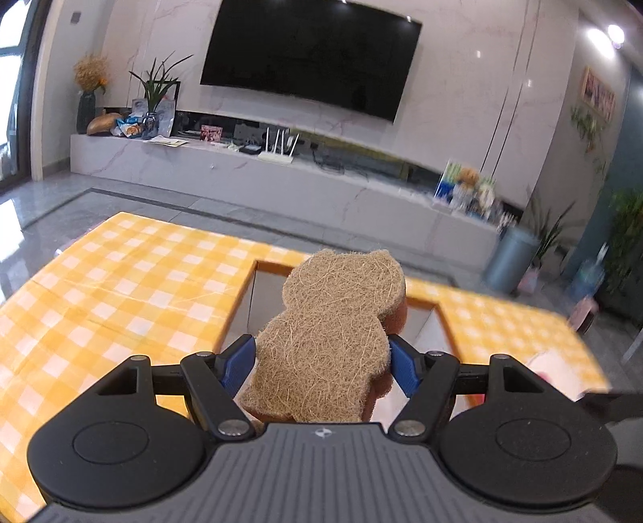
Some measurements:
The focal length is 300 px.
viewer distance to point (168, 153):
1.479 m.
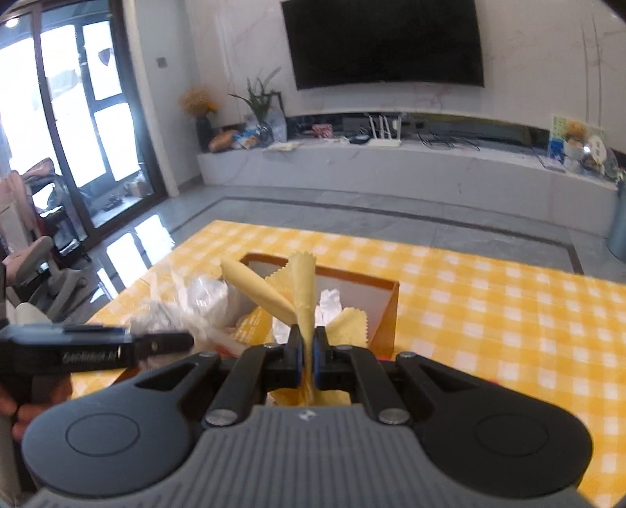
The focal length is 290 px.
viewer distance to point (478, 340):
0.332 m.
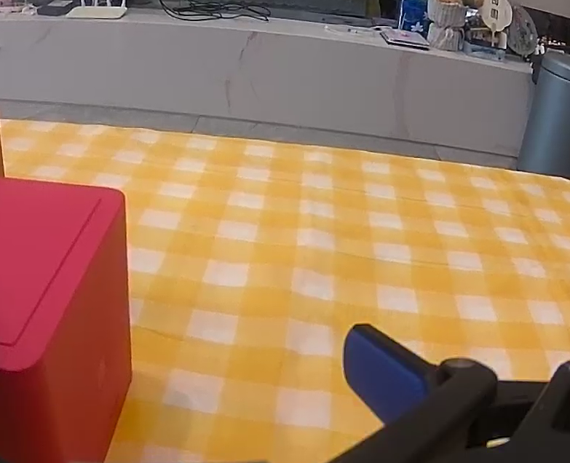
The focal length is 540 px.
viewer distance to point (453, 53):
1.581 m.
